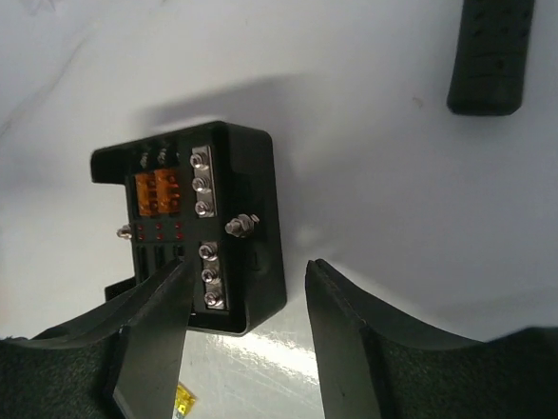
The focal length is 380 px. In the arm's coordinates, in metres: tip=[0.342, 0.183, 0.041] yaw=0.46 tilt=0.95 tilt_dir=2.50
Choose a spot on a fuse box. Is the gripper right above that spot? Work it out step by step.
Fuse box: at (188, 229)
Going straight down, the gripper lands at: (256, 261)
Offset right in the picture: about -0.028 m
Offset up in the picture: about 0.013 m
Picture right, in the arm's axes = (cos(yaw), sin(yaw)) = (cos(0.46), sin(0.46)) = (0.896, 0.444)
Picture up, in the arm's axes = (-sin(yaw), cos(yaw)) = (-0.444, 0.896)
Move = offset right * picture right + offset up * picture up = -0.028 * (0.896, 0.444) + 0.013 * (-0.444, 0.896) = (-0.031, -0.001) m
Goal = tip + move = (0.342, 0.183) + (-0.031, -0.001) = (0.311, 0.182) m
Length of the move = sqrt((-0.031)^2 + (-0.001)^2) = 0.031 m
Lined up (within 0.02 m)? 0.031 >= 0.02, so no
